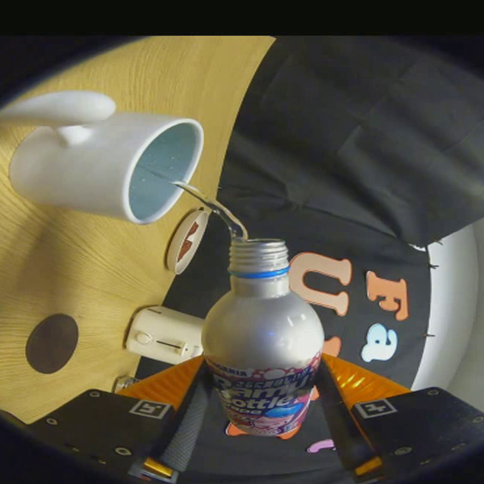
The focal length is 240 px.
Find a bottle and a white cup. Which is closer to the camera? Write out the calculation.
Bottle: at (262, 328), depth ≈ 10.4 cm
White cup: at (85, 159), depth ≈ 6.9 cm
Compare the depths: 6.9 < 10.4
Closer to the camera: white cup
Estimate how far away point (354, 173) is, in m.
0.73
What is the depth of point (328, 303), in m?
0.92
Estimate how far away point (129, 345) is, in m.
0.43
